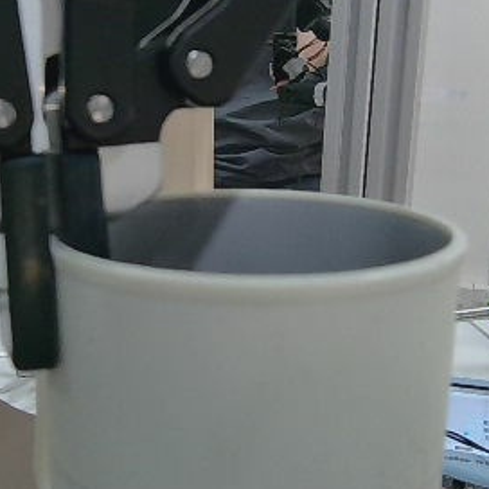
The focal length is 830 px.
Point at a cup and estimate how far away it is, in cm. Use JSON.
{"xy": [247, 423], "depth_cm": 12.9}
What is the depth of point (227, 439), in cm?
13.0
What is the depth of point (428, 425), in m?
0.144
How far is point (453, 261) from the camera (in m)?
0.140
